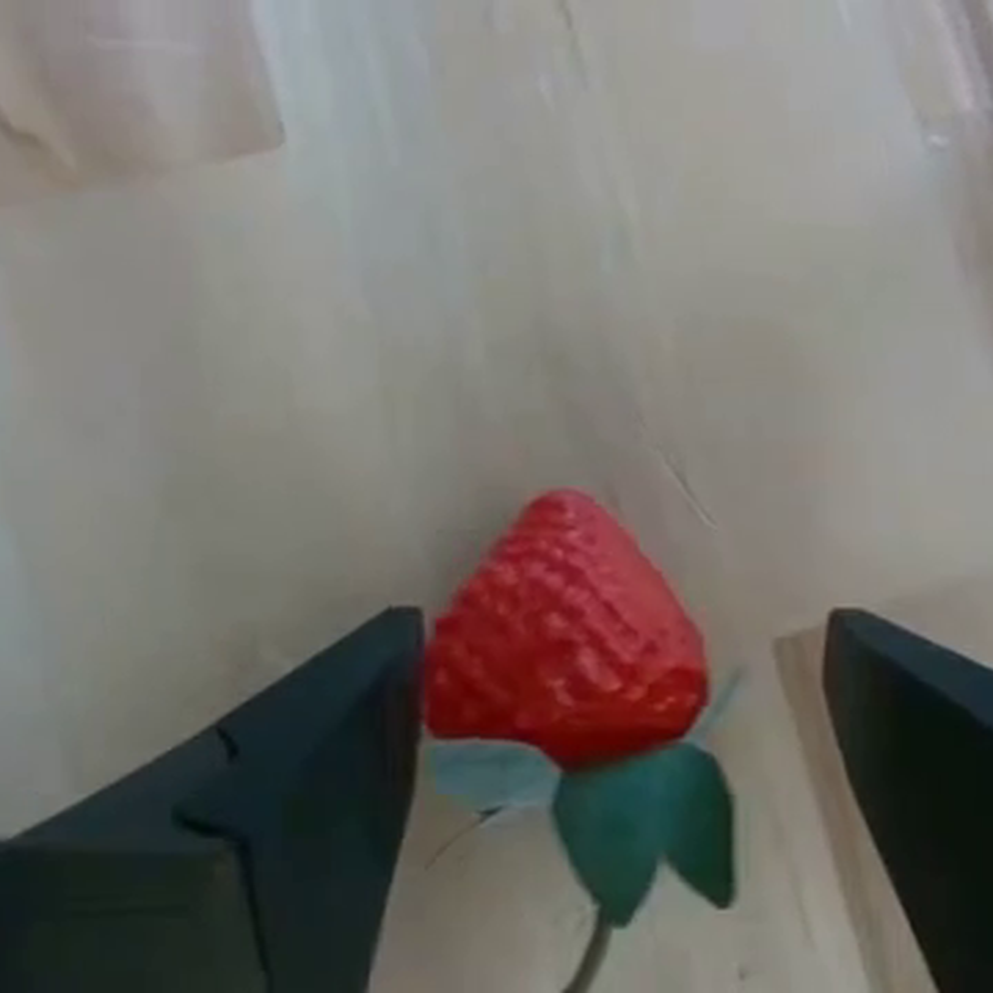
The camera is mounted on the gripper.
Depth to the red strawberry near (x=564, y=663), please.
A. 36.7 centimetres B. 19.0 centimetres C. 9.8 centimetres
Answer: C
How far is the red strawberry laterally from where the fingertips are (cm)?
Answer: 1.1 centimetres left
